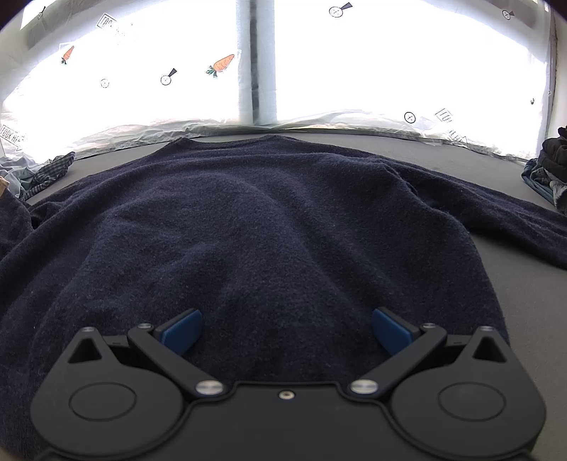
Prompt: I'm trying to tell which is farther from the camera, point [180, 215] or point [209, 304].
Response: Point [180, 215].

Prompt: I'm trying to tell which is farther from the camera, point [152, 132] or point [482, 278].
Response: Point [152, 132].

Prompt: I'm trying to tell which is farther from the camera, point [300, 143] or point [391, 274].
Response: Point [300, 143].

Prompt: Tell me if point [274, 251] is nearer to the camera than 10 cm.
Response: No.

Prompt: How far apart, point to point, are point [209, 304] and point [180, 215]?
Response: 12.4 cm.

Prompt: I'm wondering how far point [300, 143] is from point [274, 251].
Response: 28.8 cm.

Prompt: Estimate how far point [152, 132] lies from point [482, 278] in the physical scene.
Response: 69.1 cm.

